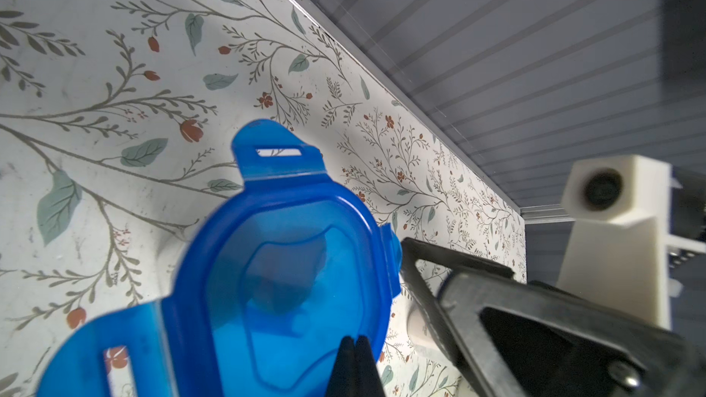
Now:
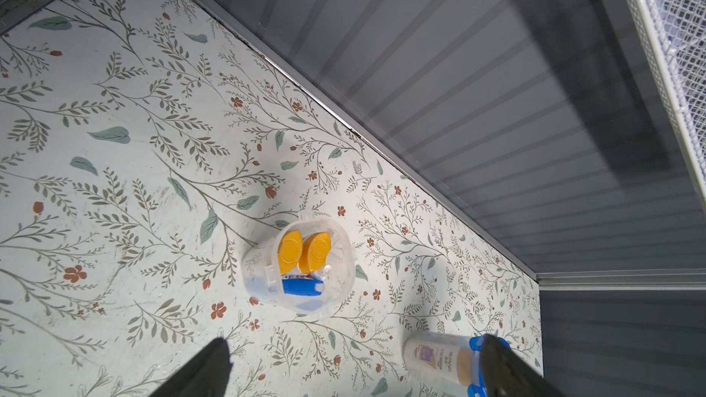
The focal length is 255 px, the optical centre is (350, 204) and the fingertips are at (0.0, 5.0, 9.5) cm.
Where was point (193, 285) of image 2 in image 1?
[45, 328]
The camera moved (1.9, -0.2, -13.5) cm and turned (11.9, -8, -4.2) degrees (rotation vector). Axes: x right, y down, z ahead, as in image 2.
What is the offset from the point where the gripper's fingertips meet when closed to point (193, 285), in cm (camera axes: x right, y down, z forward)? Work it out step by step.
Same point in image 1: (45, 328)
Lens distortion: small
Corrected for the turn = (45, 328) rotated by (-11.9, 8, 4.2) degrees = (83, 354)
Disparity in x = 83 - 193 = -110 px
Pixels from centre = 83 - 350 = -267 px
Depth = (focal length * move right - pixels from centre * move ahead) / disparity = (255 * 1.9 - (-267) * (-13.5)) / (-110) = (484.5 - 3604.5) / (-110) = -3120 / (-110) = 28.4 cm
Right of the camera: about -17.5 cm
Down from the camera: about 8.5 cm
Offset = (right, down, depth) - fingertips = (-17.5, 8.5, 28.4) - (0.0, 5.0, 9.5) = (-17.5, 3.5, 18.9) cm
Would closing now pinch that exact spot? no
